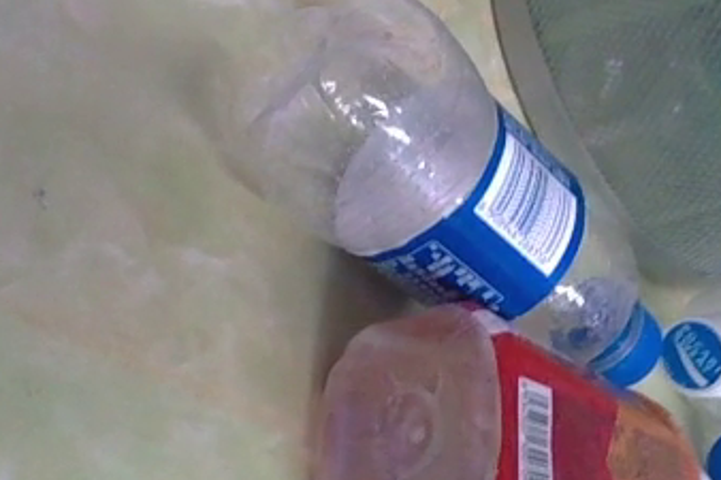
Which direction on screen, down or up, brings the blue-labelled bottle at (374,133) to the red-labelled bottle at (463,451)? Down
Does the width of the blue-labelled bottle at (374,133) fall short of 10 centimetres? Yep
